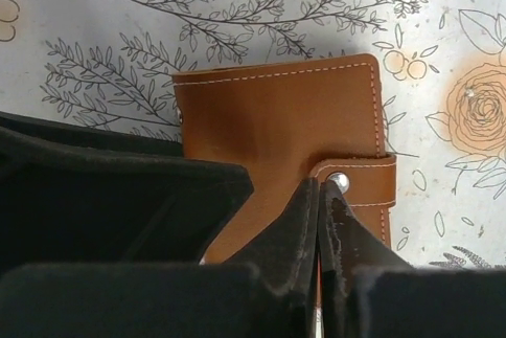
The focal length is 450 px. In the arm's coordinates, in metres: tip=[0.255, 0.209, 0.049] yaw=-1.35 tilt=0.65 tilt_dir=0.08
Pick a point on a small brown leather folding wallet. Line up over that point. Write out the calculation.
Small brown leather folding wallet: at (282, 118)
Spot straight below the gripper: (313, 165)
Offset right in the image: about -0.011 m
Offset up in the image: about 0.019 m
Image right, in the arm's axes = (cos(yaw), sin(yaw)) = (cos(-1.35), sin(-1.35)) = (0.219, -0.976)
Image up, in the arm's axes = (-sin(yaw), cos(yaw)) = (0.976, 0.219)
Move = offset right * image right + offset up * image up = -0.011 * (0.219, -0.976) + 0.019 * (0.976, 0.219) = (0.016, 0.015) m
Goal = tip + move = (0.255, 0.209) + (0.016, 0.015) = (0.271, 0.224) m
Length of the move = sqrt(0.016^2 + 0.015^2) = 0.022 m
Lined up already (within 0.02 m)? 0.022 >= 0.02, so no
